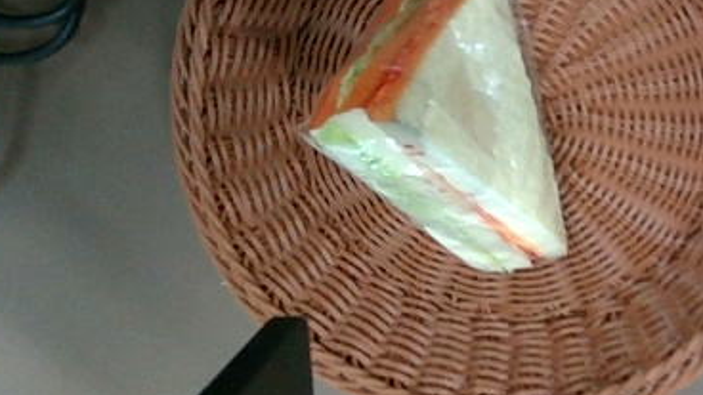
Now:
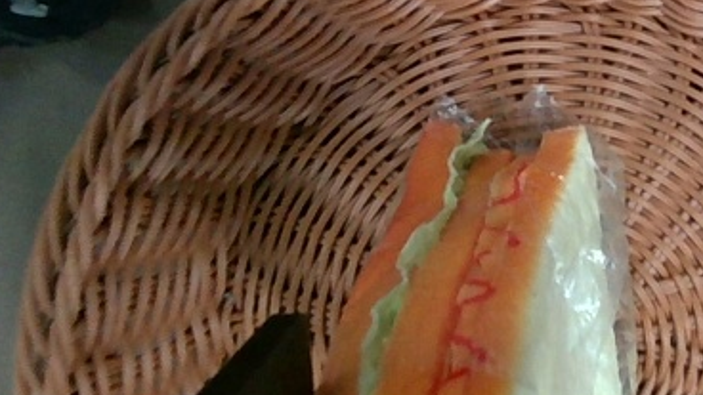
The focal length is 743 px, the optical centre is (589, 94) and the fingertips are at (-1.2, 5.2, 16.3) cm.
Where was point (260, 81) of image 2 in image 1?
out of view
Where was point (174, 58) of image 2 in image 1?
out of view
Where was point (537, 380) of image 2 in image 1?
[431, 84]
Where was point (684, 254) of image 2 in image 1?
[580, 47]
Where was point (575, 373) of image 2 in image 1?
[479, 102]
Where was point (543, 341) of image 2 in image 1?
[439, 68]
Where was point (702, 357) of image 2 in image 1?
[600, 117]
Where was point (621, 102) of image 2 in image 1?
out of view
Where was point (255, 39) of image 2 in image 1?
out of view
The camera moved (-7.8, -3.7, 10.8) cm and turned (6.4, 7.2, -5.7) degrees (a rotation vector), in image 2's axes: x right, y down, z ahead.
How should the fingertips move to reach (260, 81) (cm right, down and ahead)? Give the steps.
Same point in image 1: out of view, so can't triangulate
Depth by eye ~ 21.9 cm
Right of the camera = (x - centre x) * depth / focal length = (260 - 589) * 21.9 / 743 = -9.7 cm
Down from the camera = (y - centre y) * depth / focal length = (81 - 94) * 21.9 / 743 = -0.4 cm
From the fingertips = (right, down, depth) - fingertips = (-9.7, -0.4, 21.9) - (-1.2, 5.2, 16.3) = (-8.5, -5.6, 5.6) cm
Between the fingers? no
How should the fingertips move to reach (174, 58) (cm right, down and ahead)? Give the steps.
Same point in image 1: out of view, so can't triangulate
Depth by eye ~ 19.5 cm
Right of the camera = (x - centre x) * depth / focal length = (174 - 589) * 19.5 / 743 = -10.9 cm
Down from the camera = (y - centre y) * depth / focal length = (58 - 94) * 19.5 / 743 = -0.9 cm
From the fingertips = (right, down, depth) - fingertips = (-10.9, -0.9, 19.5) - (-1.2, 5.2, 16.3) = (-9.7, -6.1, 3.2) cm
Between the fingers? no
